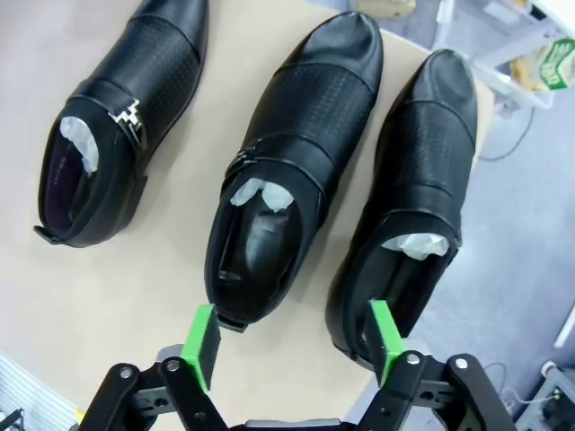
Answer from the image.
From this vantage point, how far off is pixel (312, 133)? A rough figure will do.
21 cm
Tell me the distance between pixel (561, 317) and pixel (257, 67). A rough figure will do.
185 cm
What distance is pixel (561, 317) from the camera at? A rough figure will do.
121 cm
